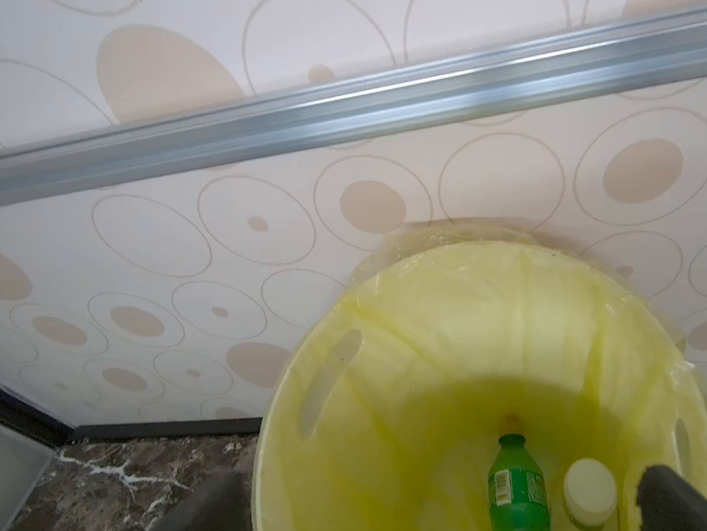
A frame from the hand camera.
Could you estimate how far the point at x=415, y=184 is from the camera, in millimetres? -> It's 335 mm away.
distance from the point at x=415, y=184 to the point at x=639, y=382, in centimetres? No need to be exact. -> roughly 22 cm
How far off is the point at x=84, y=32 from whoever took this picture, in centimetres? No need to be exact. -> Around 31 cm.
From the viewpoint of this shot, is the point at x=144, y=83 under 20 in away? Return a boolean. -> true
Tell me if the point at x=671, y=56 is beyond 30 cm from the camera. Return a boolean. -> false
